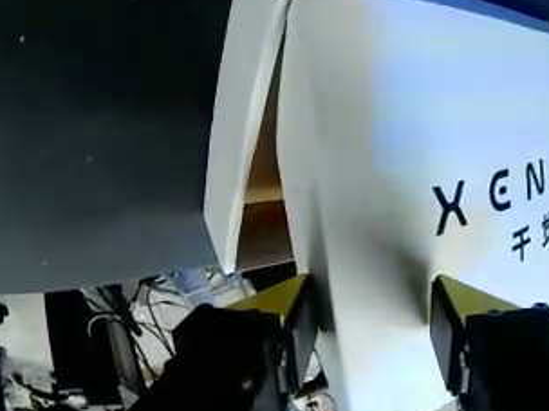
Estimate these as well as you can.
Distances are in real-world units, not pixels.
direct distance point 307,249–point 241,161:
4.0 cm
deeper object, point 329,22 vs point 356,283:
point 356,283
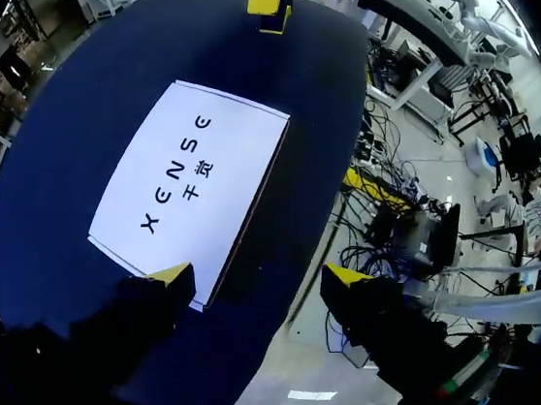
direct distance point 224,115–point 246,170:
6.1 cm
deeper object, point 224,115 vs point 323,121:
point 323,121
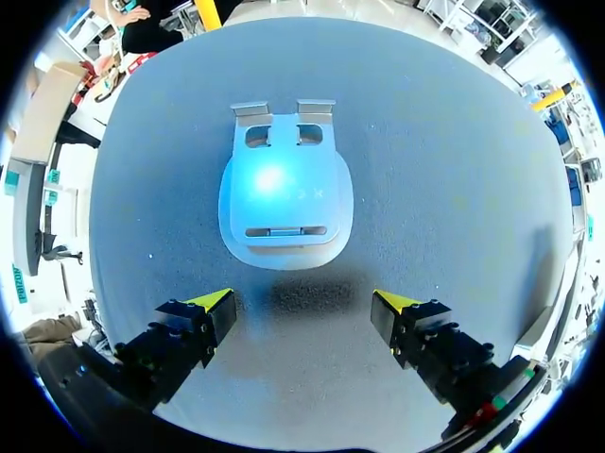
direct distance point 347,218–point 440,306:
7.6 cm
deeper object, point 409,278 vs point 440,306:
point 409,278
